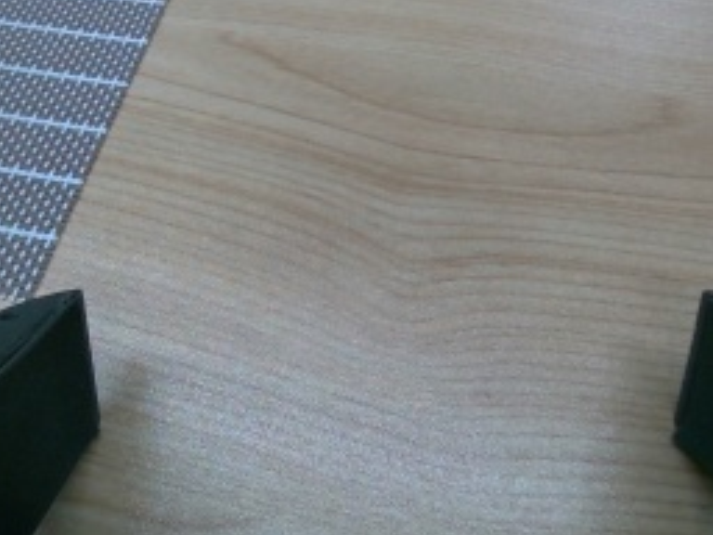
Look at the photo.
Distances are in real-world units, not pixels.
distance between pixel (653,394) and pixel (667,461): 11 mm
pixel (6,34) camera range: 132 mm
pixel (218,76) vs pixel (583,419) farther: Pixel (218,76)
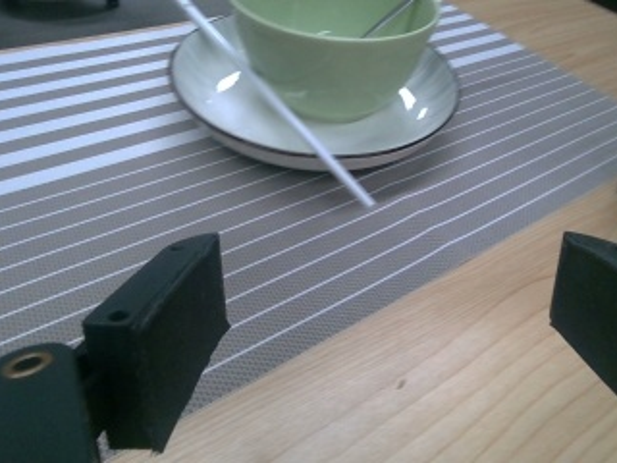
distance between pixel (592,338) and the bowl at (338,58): 172 mm
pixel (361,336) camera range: 181 mm
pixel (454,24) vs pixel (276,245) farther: Pixel (454,24)
